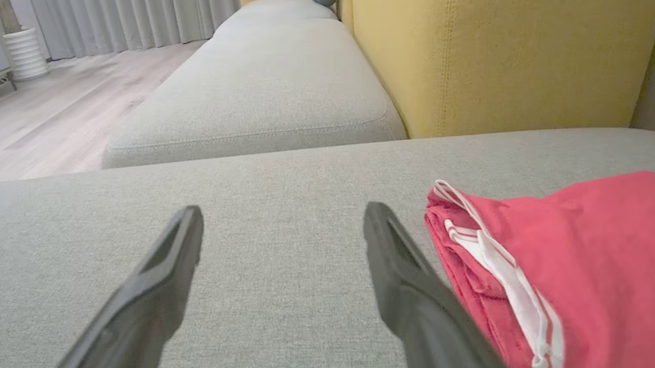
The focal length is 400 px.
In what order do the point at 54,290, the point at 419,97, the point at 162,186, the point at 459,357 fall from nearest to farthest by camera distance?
the point at 459,357, the point at 54,290, the point at 162,186, the point at 419,97

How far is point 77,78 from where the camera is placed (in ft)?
9.232

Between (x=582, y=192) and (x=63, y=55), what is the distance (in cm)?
451.7

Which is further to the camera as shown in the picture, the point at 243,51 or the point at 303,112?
the point at 243,51

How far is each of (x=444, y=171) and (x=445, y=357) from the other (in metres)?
0.364

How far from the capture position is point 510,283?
250 millimetres

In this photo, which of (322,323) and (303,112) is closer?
(322,323)

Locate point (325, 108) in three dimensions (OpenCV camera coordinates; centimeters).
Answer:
(-0.5, -13.2, 70.5)

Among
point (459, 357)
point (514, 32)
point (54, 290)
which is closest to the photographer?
point (459, 357)

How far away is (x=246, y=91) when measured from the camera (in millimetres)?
771

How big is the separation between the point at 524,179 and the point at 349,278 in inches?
8.27

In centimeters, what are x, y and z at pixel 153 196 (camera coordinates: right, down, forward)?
(-18.8, 1.3, 41.3)

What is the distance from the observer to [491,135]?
0.514 meters

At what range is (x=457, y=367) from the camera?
6.7 cm

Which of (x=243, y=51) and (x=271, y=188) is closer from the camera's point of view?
(x=271, y=188)

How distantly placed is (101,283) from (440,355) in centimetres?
30.3

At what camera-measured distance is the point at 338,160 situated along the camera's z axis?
0.460 meters

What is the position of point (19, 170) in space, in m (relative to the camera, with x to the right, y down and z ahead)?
(-1.212, -0.055, 1.435)

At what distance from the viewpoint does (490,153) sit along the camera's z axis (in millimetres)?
451

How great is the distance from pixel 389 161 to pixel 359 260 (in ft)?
0.570

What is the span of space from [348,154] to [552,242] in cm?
24.1

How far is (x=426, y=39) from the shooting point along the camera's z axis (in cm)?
61.0

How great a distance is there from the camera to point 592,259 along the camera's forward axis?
10.23 inches
